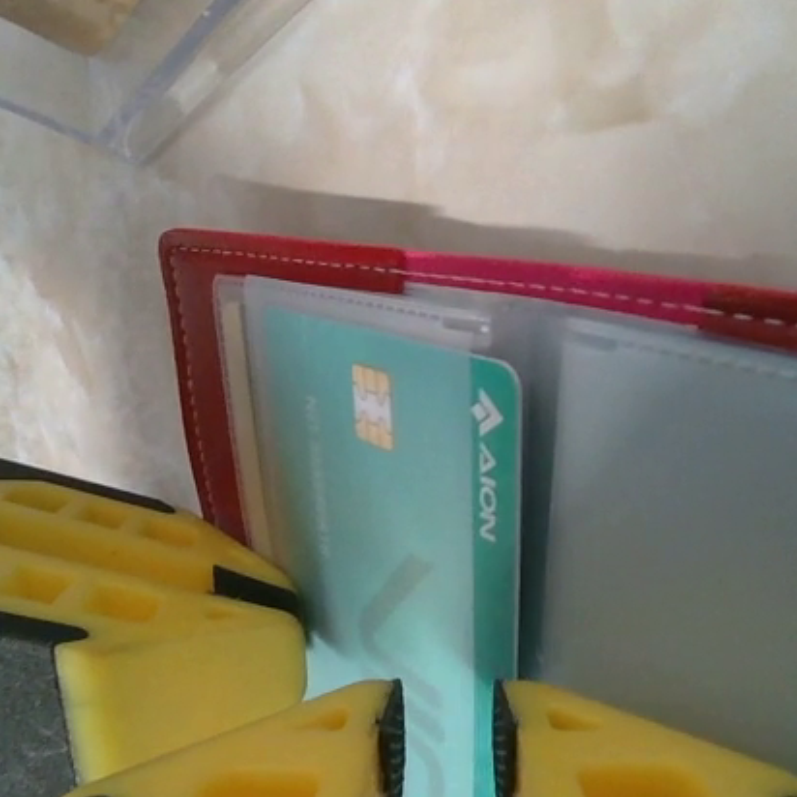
The remaining forward travel before the fingers are even with the teal card at pixel (x=407, y=482) is 1 inch.
